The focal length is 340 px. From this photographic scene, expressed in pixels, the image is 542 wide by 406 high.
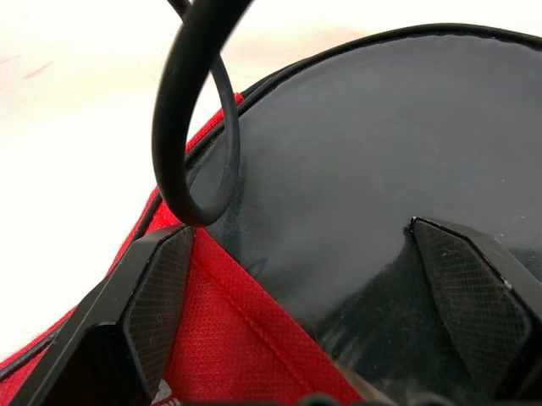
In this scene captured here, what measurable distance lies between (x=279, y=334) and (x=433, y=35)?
0.141 metres

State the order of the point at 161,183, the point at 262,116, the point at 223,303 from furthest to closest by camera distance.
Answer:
the point at 262,116 > the point at 223,303 > the point at 161,183

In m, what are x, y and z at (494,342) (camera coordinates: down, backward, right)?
(0.028, -0.066, 0.045)

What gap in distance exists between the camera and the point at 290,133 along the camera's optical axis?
0.401ft

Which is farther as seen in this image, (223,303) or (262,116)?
(262,116)

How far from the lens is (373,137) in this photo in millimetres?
118

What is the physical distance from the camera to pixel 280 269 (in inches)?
3.94

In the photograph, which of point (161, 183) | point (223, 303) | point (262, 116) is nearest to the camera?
point (161, 183)

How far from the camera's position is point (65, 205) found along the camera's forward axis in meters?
0.135

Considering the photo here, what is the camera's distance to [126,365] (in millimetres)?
62

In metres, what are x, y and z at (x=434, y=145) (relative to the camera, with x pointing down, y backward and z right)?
(-0.022, -0.125, 0.063)

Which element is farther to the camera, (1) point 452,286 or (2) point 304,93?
(2) point 304,93

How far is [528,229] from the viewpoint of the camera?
10.1 cm

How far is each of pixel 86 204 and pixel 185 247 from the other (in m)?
0.067

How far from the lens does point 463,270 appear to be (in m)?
0.075

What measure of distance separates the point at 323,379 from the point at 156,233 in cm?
5.4

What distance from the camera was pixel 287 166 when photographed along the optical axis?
11.6 cm

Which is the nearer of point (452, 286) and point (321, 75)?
point (452, 286)

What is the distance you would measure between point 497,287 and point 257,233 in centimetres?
6.4

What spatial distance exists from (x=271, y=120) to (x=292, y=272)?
5.8 centimetres

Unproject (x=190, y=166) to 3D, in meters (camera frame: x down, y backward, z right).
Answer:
(-0.014, -0.128, -0.029)

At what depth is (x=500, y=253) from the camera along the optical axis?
0.231 feet

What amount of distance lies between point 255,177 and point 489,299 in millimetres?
75
